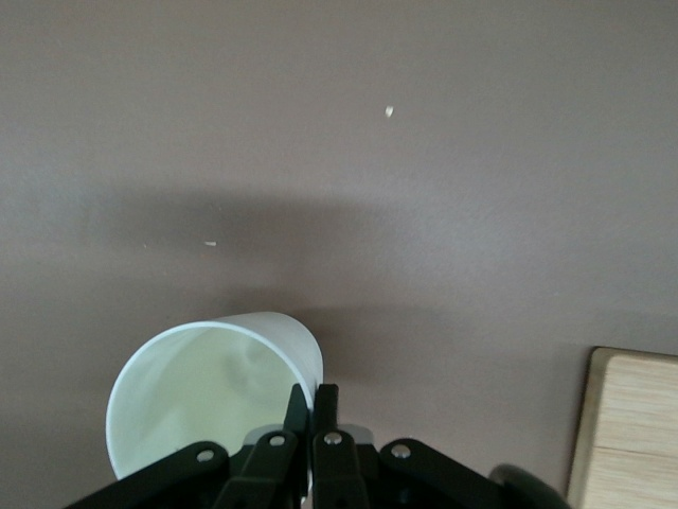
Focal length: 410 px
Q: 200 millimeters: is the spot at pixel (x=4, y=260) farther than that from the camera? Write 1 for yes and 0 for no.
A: 1
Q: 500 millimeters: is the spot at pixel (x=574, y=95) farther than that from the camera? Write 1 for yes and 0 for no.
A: 0
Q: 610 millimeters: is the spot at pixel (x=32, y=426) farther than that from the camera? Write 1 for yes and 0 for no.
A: 0
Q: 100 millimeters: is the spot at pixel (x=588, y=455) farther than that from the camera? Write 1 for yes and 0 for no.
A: 1
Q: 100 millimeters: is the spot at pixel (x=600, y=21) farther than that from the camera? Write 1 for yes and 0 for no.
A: 1
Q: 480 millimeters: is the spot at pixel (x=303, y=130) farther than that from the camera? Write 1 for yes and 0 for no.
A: 0
